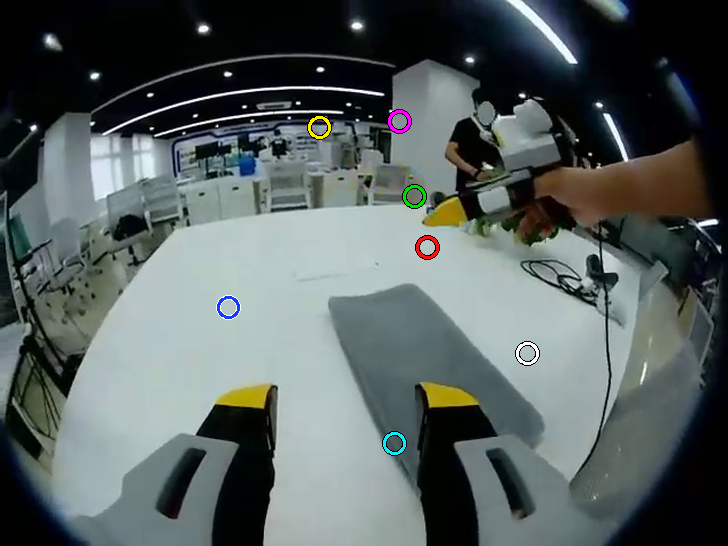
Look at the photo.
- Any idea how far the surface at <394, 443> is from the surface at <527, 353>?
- It comes to 0.3 m.
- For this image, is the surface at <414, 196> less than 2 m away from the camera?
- no
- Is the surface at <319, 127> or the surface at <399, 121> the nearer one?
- That's the surface at <399, 121>.
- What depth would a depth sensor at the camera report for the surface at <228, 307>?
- Looks like 0.4 m.
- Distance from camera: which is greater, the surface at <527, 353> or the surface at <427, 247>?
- The surface at <427, 247> is further.
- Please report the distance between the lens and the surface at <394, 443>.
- 0.2 m, roughly.
